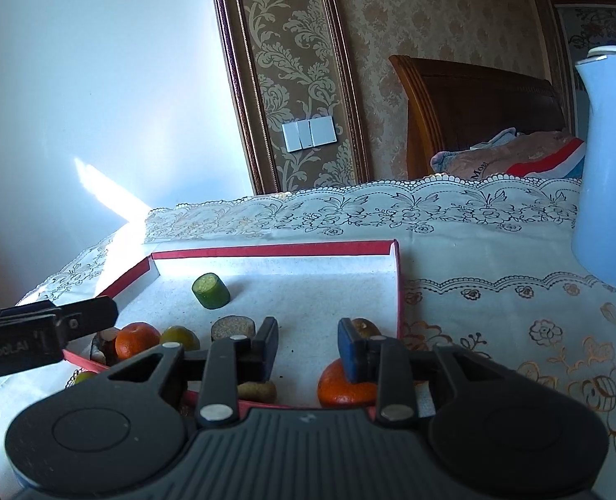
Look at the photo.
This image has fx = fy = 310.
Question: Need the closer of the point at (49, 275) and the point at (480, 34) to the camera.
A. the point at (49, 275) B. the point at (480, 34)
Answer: A

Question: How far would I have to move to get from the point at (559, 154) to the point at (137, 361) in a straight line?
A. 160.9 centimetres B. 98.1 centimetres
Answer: A

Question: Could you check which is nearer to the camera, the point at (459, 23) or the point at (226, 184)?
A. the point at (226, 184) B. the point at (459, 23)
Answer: A

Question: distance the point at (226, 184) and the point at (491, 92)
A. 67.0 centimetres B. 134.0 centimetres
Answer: B

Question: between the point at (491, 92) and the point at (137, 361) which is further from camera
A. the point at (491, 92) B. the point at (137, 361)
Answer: A

